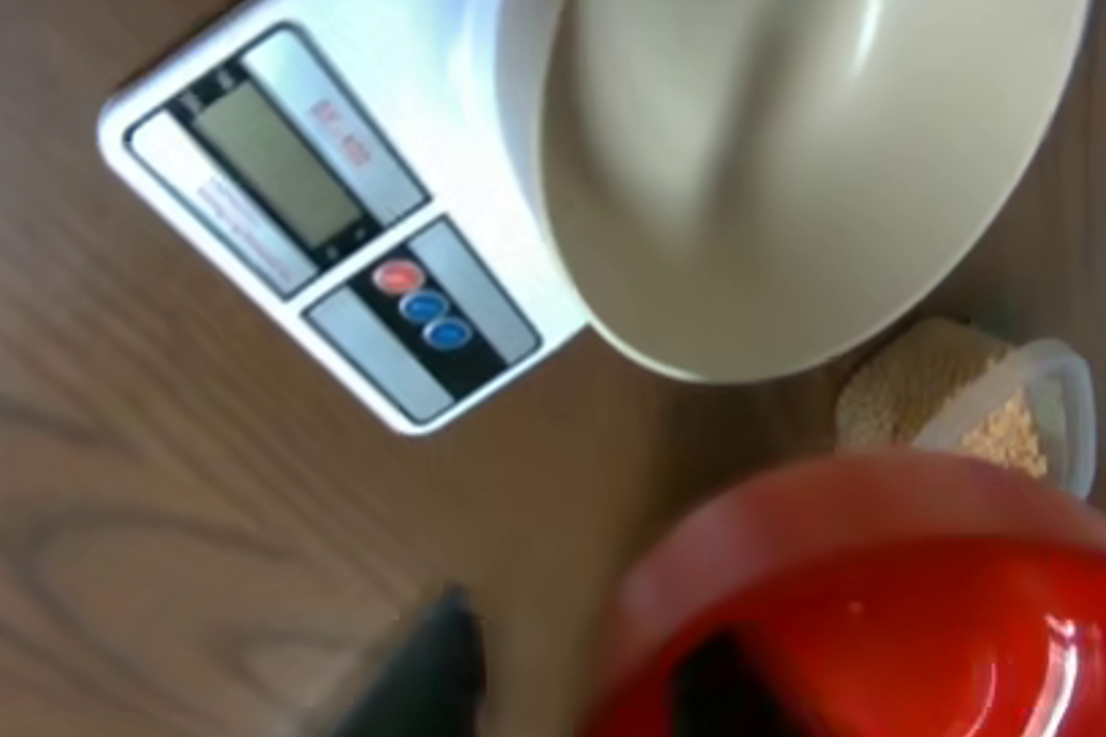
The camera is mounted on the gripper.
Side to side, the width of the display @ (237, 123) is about 1.9 centimeters.
